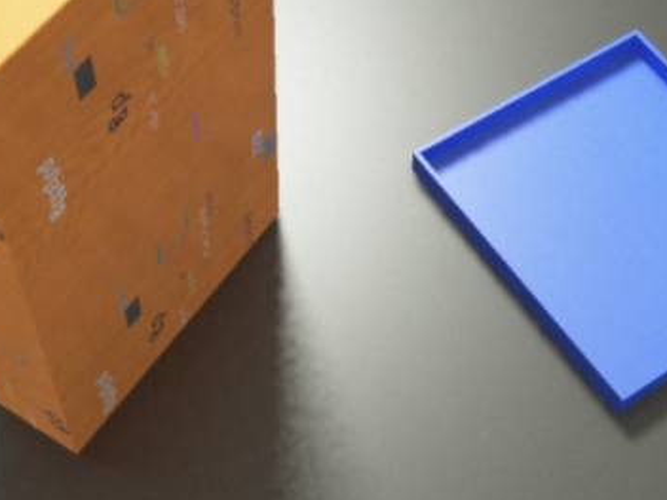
From where the camera is, is the box at (92,94) the more distant one compared to the tray at (626,215)?
no
Depth estimate for the spot at (80,8), please. Use meters. Digits only.
0.540
How far away does the spot at (246,227) sit from the point where this was shot? Use meters. Digits only.
0.810
depth of the spot at (209,305)
Use meters. Digits only.
0.813
Is it the spot at (538,124) or the spot at (73,75) that's farther from the camera?
spot at (538,124)
At what distance from the camera does the spot at (92,348) appear? Use meters. Digits only.
0.711
How far is the tray at (626,215) away from the box at (92,94)? Use meters. Digits only.
0.383
